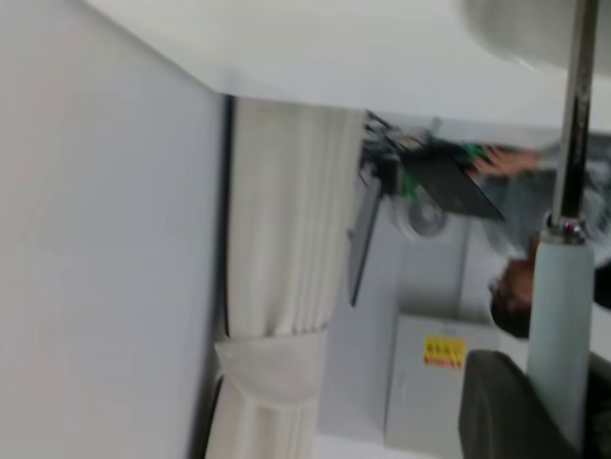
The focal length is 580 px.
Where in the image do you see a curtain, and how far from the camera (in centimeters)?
(282, 288), 80.9 centimeters

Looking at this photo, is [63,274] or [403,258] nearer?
[63,274]

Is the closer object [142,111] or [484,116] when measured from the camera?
[142,111]

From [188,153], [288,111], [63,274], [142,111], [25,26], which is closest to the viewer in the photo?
[25,26]

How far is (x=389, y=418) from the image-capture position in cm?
345.1

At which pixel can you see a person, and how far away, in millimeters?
[516, 288], 1933 millimeters

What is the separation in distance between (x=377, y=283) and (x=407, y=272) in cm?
18.5

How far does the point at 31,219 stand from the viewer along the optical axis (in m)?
0.367

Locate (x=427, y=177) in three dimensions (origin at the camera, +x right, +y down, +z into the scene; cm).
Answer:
(40.7, -18.5, 187.4)

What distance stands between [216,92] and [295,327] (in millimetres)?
351

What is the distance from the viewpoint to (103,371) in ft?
1.635

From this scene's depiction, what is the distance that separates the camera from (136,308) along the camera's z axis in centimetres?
54.5

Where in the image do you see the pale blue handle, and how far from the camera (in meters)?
(558, 316), 0.111 meters

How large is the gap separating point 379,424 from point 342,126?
9.838 feet

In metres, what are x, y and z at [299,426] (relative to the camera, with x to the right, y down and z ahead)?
(-0.002, 0.291, 0.885)

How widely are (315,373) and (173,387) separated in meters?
0.260

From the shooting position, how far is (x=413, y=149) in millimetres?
1764

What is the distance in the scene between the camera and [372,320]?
11.305 feet

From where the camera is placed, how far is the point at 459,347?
3.346 meters

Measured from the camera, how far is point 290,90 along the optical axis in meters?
0.622
